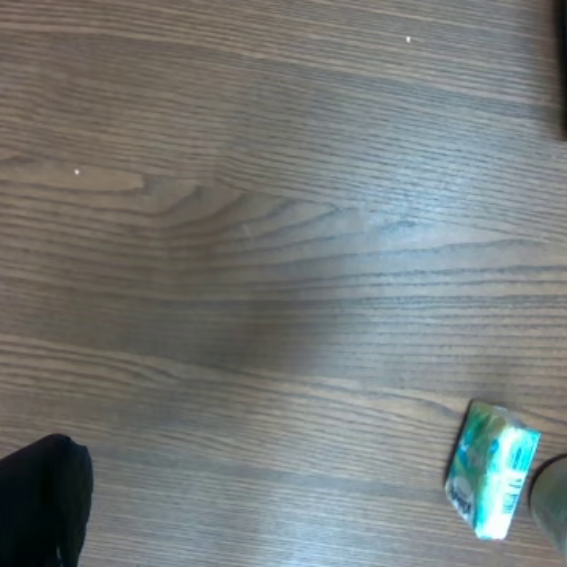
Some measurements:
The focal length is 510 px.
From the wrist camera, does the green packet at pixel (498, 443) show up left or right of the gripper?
right

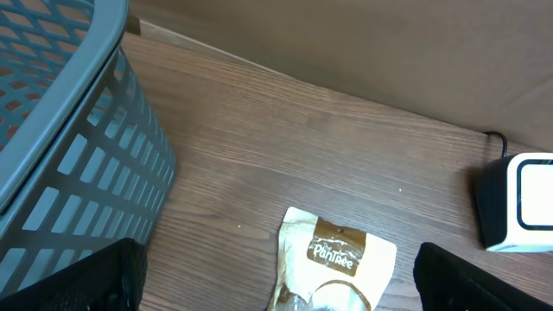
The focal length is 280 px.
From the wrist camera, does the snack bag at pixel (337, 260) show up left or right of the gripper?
right

